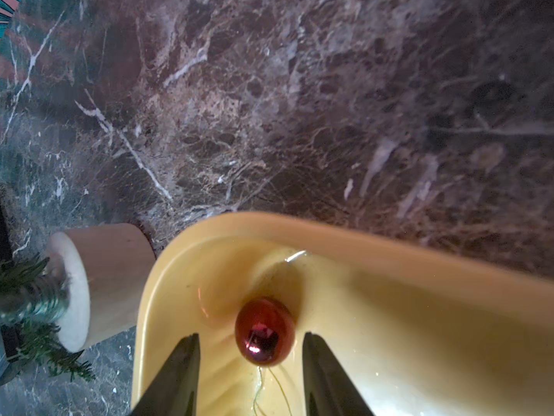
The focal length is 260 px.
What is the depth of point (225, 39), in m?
0.148
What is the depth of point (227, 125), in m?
0.150
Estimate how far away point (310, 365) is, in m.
0.083
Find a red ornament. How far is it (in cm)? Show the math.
Pixel: (264, 324)
Edge pixels: (235, 331), (294, 331)
Apparent span = 294 - 235 = 59 px
True span ≈ 2.7 cm
Depth = focal length * true span / apparent span = 260 * 2.7 / 59 = 11.9 cm
